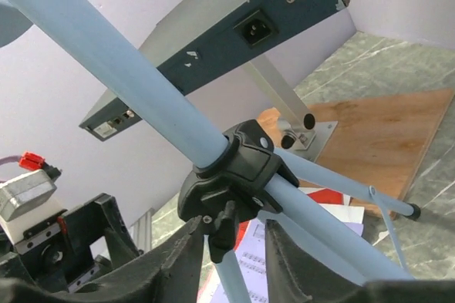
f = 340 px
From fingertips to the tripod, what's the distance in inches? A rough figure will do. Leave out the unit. 4
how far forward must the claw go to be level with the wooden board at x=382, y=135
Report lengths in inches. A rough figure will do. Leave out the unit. 12
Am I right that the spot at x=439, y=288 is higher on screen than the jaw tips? no
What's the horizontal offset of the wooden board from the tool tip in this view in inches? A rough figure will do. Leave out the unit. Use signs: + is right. 8
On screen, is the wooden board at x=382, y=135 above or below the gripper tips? above
